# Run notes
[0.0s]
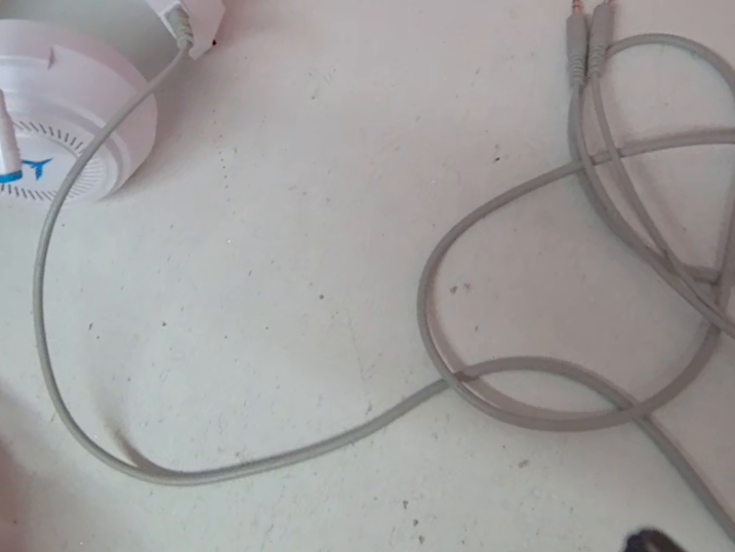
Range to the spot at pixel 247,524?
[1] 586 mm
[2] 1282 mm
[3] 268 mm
[3] 268 mm
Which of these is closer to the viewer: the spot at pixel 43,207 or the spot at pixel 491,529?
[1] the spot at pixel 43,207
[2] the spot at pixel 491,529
[2] the spot at pixel 491,529
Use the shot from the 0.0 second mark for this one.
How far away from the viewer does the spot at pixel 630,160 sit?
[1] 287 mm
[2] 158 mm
[1] 287 mm
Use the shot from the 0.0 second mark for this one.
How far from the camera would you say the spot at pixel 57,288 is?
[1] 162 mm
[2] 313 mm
[2] 313 mm
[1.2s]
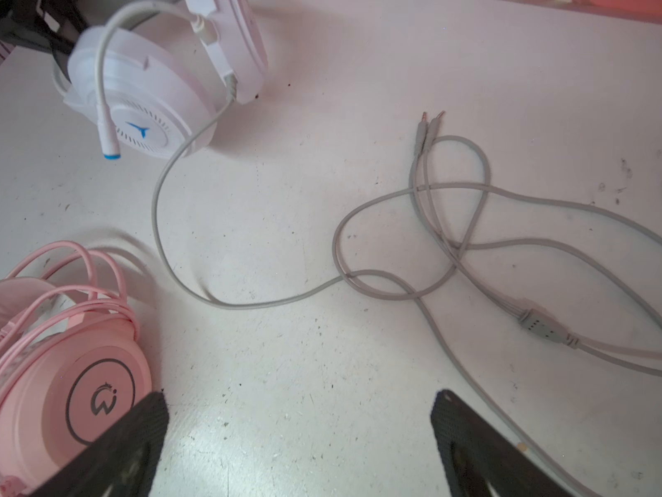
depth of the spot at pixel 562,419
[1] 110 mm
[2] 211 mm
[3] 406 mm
[2] 211 mm
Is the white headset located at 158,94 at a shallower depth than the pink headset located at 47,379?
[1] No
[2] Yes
[1] No
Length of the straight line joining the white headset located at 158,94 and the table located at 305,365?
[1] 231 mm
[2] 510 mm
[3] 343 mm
[1] 231 mm
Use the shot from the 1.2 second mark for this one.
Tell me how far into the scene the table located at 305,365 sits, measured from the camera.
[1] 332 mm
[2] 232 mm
[2] 232 mm
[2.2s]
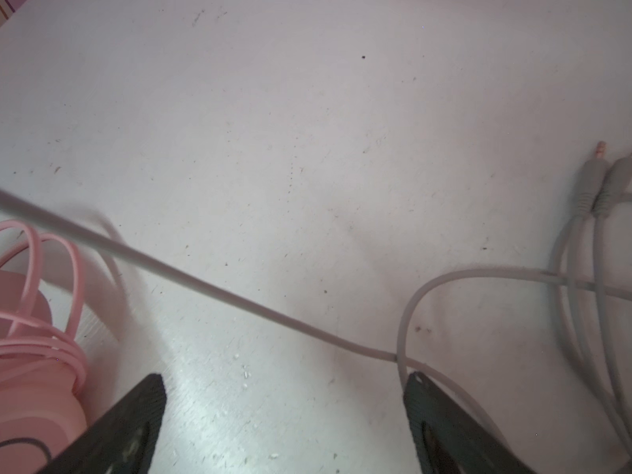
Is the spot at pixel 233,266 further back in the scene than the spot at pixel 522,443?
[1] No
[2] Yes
[2] Yes
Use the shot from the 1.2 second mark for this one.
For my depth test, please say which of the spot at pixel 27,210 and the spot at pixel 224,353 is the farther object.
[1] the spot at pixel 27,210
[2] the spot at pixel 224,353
[1] the spot at pixel 27,210
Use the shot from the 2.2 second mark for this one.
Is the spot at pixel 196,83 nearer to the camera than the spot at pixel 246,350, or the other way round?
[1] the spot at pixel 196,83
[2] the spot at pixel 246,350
[2] the spot at pixel 246,350
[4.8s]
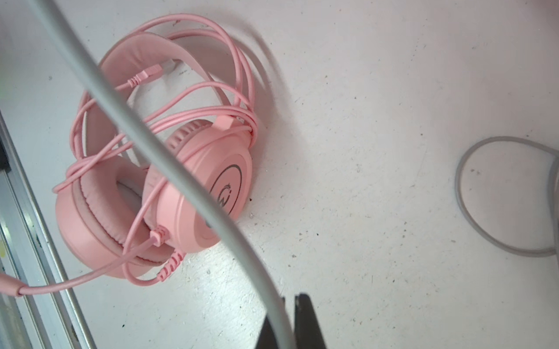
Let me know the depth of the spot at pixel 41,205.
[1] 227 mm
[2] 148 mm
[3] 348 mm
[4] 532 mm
[3] 348 mm
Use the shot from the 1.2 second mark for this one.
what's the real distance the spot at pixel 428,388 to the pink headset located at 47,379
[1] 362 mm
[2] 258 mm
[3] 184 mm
[2] 258 mm
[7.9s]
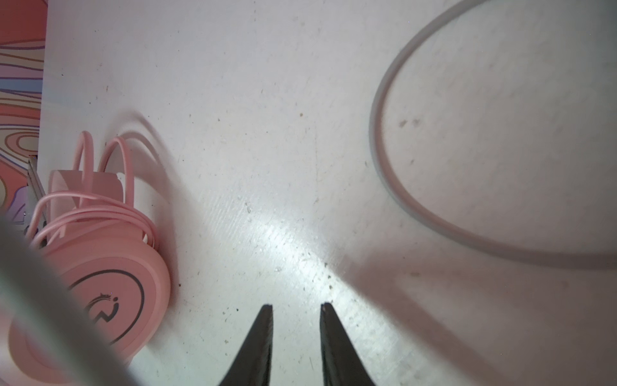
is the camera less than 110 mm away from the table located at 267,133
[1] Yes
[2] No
[2] No
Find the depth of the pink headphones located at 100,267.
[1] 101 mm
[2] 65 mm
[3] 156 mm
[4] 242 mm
[3] 156 mm
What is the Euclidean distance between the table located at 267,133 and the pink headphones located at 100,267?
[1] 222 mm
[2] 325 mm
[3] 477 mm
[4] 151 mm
[4] 151 mm
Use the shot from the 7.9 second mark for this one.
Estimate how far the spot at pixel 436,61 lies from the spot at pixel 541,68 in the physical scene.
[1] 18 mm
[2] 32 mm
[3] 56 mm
[2] 32 mm
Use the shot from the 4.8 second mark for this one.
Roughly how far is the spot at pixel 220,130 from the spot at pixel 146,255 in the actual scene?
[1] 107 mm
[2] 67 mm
[1] 107 mm
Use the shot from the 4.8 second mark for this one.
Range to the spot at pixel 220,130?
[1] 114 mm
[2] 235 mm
[2] 235 mm
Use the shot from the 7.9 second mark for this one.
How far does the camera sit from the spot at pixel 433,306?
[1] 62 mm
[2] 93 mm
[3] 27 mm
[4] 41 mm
[2] 93 mm
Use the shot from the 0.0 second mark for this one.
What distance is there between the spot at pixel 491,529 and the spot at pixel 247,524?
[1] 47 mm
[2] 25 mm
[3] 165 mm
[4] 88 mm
[4] 88 mm
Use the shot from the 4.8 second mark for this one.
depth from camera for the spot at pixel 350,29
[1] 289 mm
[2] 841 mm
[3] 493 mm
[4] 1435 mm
[1] 289 mm
